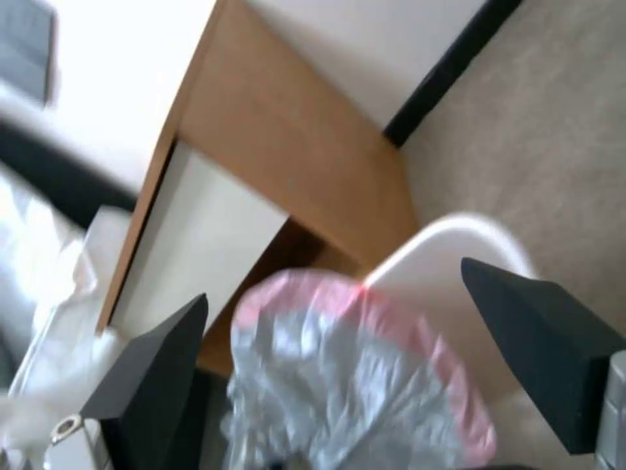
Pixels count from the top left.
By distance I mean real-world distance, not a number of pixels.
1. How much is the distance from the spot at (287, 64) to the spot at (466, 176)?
0.344 meters
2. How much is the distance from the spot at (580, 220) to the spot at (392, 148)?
0.369 meters
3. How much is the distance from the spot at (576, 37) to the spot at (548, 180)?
0.174 meters
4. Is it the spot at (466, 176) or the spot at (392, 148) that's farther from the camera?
the spot at (392, 148)
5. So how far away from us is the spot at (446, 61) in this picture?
0.610 meters
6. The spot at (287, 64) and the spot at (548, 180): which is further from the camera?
the spot at (287, 64)
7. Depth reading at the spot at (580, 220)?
0.386 meters
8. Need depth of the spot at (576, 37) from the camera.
0.459 meters
